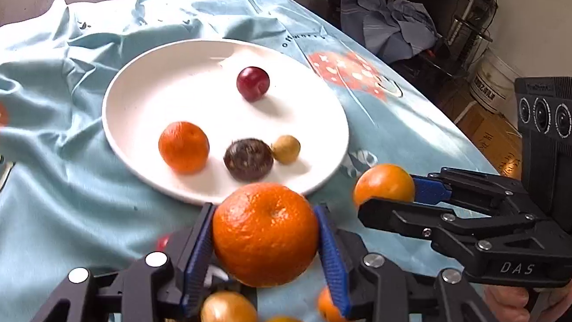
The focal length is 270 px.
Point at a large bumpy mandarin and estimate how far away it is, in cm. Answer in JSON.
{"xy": [264, 235], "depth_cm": 9.2}
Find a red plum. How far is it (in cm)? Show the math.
Location: (252, 84)
Opposite edges: (243, 69), (263, 97)
Size in pixels = sqrt((263 - 243)^2 + (97 - 69)^2) = 34 px
Physical size ≈ 4.0 cm
Distance from the camera = focal length * physical size / size in pixels = 270 * 4.0 / 34 = 31.8 cm
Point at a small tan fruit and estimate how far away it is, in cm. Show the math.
Location: (286, 148)
Opposite edges: (278, 137), (294, 161)
Size in pixels = sqrt((294 - 278)^2 + (161 - 137)^2) = 29 px
Physical size ≈ 2.7 cm
Distance from the camera = focal length * physical size / size in pixels = 270 * 2.7 / 29 = 25.1 cm
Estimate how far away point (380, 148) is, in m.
0.300
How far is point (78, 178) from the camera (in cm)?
19.1
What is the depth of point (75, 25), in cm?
34.9
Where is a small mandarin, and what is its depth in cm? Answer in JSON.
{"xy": [183, 146], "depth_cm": 21.0}
